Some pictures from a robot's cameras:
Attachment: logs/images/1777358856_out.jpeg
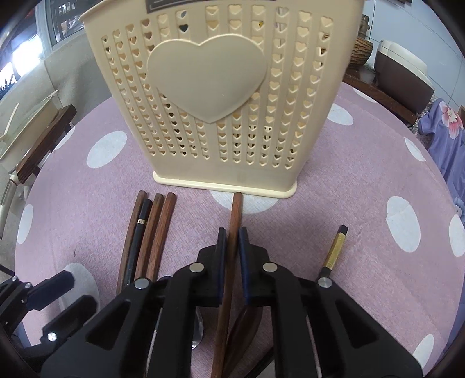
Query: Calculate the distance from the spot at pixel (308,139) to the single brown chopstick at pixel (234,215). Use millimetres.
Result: Approximately 77 millimeters.
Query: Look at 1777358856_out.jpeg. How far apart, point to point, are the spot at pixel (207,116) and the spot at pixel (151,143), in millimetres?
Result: Approximately 54 millimeters.
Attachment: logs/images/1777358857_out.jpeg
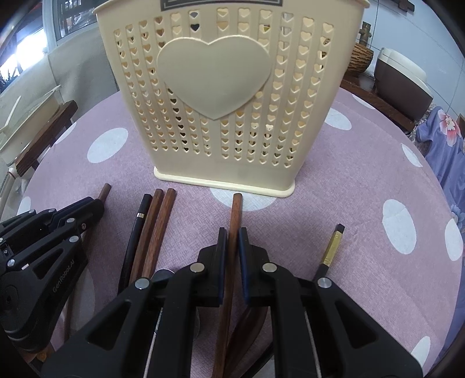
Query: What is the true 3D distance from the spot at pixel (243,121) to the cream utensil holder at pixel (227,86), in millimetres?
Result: Approximately 25 millimeters.
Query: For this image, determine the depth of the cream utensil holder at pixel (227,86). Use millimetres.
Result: Approximately 80 millimeters.
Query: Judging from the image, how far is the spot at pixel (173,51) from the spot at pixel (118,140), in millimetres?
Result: Approximately 185 millimeters.
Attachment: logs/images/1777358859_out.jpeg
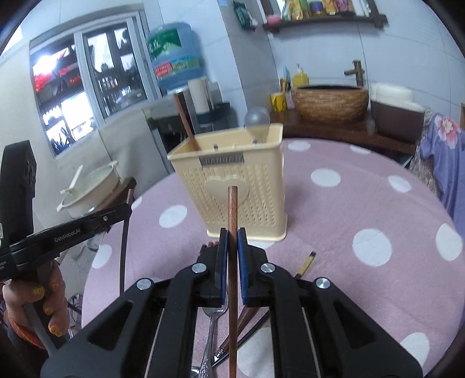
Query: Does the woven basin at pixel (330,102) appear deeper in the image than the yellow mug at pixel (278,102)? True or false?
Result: False.
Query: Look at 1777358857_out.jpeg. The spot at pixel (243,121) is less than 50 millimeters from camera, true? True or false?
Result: False.
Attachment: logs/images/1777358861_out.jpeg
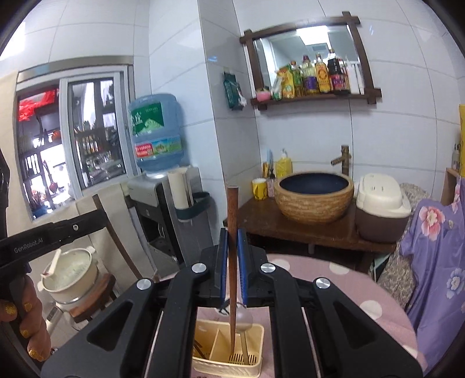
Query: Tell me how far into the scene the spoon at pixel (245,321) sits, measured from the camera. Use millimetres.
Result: Approximately 203 millimeters.
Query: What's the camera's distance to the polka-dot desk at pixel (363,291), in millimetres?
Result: Approximately 320 millimeters.
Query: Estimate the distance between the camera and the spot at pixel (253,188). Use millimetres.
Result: Approximately 1065 millimeters.
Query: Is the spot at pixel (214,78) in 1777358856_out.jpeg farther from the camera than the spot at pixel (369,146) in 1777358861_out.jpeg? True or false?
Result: False.
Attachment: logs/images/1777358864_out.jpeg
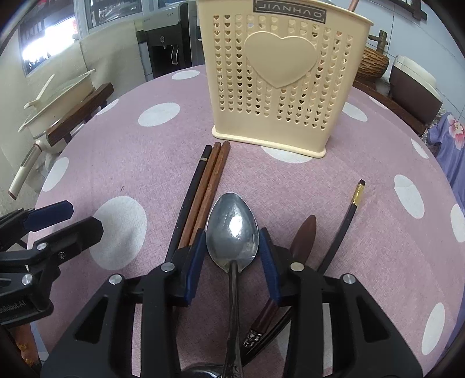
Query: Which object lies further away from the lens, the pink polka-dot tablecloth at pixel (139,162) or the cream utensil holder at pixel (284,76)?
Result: The pink polka-dot tablecloth.
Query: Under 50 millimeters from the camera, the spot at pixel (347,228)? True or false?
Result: False.
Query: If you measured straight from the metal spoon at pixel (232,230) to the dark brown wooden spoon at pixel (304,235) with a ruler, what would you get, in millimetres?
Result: Approximately 52 millimeters.
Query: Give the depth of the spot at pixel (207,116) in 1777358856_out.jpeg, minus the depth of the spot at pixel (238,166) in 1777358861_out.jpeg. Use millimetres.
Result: -876 millimeters.
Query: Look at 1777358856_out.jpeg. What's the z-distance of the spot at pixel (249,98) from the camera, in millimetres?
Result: Approximately 80 millimeters.
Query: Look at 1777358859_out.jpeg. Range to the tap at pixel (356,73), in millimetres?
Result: Approximately 605 millimeters.
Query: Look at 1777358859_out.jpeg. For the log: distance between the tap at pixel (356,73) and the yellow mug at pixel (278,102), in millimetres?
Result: Approximately 509 millimeters.
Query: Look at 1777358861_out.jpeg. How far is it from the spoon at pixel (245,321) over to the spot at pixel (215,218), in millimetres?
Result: Approximately 809 millimeters.
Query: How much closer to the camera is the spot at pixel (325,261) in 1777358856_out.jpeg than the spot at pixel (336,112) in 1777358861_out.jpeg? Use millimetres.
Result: 677 millimeters.
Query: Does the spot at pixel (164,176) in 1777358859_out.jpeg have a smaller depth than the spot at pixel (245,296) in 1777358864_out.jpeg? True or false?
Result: False.
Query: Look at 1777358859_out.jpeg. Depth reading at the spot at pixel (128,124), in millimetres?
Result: Approximately 879 millimeters.
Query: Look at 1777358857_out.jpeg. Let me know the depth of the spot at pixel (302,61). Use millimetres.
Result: Approximately 62 millimeters.
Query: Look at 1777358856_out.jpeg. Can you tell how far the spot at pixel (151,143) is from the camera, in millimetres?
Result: Approximately 120 millimeters.
